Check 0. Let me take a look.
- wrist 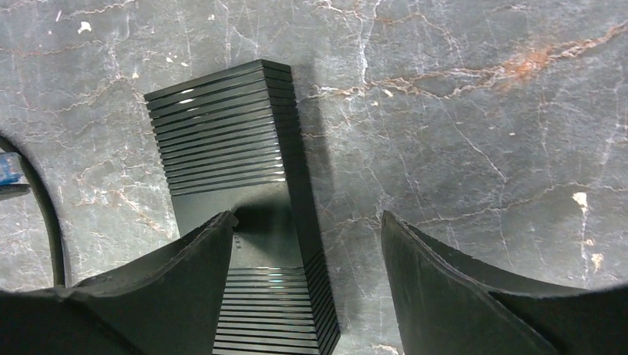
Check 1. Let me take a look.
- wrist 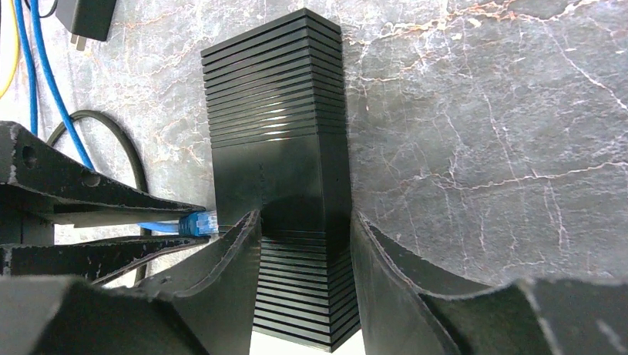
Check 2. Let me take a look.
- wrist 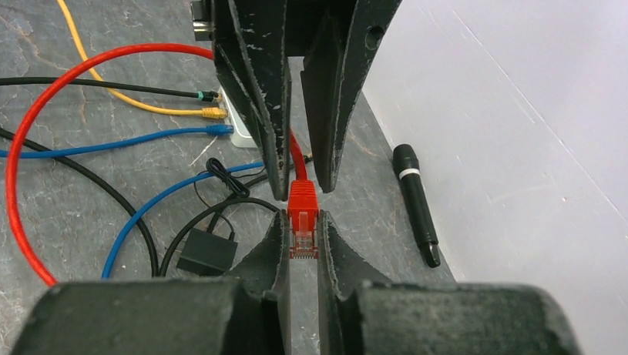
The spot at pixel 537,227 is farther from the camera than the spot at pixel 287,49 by 30.4 cm.
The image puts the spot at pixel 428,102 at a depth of 63.4 cm.
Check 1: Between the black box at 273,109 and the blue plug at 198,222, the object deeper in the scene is the blue plug.
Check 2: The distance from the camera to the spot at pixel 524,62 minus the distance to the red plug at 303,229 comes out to 38.6 cm.
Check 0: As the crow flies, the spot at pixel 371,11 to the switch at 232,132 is 7.9 cm.
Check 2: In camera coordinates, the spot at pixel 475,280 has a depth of 54.5 cm.
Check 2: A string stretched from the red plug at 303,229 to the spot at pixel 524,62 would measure 53.9 cm.
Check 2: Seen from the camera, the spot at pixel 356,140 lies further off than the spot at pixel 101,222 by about 32.0 cm.
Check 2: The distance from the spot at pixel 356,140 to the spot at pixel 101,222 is 44.0 cm.
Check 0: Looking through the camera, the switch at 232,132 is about 14.6 cm away.
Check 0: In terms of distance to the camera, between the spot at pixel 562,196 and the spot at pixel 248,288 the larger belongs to the spot at pixel 248,288.
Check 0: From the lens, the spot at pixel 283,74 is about 15.2 cm away.
